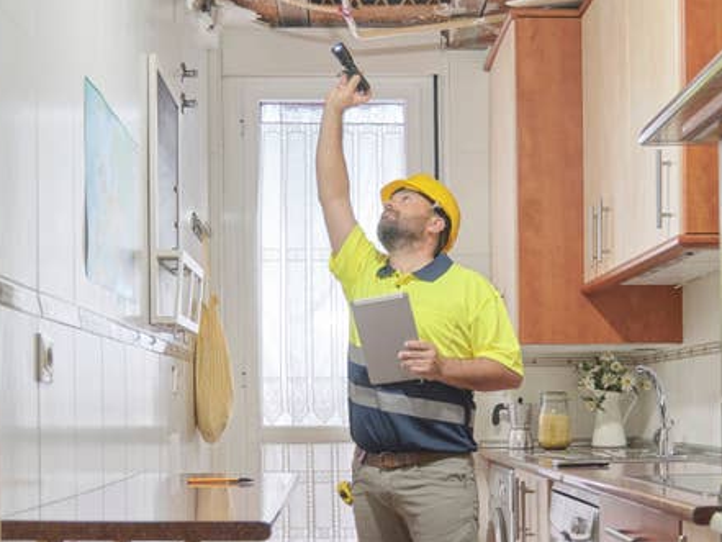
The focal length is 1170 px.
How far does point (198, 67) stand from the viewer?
4.68 meters

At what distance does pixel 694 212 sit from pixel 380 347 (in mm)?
870

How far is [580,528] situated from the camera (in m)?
2.94

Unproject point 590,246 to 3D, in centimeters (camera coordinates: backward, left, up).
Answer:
(-403, -79, 8)

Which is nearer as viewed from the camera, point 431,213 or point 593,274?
point 431,213

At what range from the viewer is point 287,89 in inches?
197

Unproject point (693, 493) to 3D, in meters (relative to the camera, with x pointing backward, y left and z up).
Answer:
(-2.17, -0.62, -0.42)

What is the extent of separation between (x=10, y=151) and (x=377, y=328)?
126 cm

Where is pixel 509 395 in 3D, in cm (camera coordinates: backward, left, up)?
(-470, -60, -50)

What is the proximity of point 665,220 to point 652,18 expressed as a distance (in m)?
0.58

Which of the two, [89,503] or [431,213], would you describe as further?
[431,213]

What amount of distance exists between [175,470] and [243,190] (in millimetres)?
1547

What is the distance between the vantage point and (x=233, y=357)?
4.88 meters

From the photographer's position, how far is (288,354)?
4.88 metres

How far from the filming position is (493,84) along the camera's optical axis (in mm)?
4821

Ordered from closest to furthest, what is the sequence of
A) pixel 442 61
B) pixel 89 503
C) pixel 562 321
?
pixel 89 503 → pixel 562 321 → pixel 442 61

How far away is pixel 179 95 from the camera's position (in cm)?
403

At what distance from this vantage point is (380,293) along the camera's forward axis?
3263 mm

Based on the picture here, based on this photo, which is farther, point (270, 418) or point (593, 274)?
point (270, 418)

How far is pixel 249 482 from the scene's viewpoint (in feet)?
8.29

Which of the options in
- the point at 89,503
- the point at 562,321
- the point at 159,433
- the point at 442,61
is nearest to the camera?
the point at 89,503

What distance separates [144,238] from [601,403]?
74.3 inches

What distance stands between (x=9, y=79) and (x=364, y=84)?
1.62m
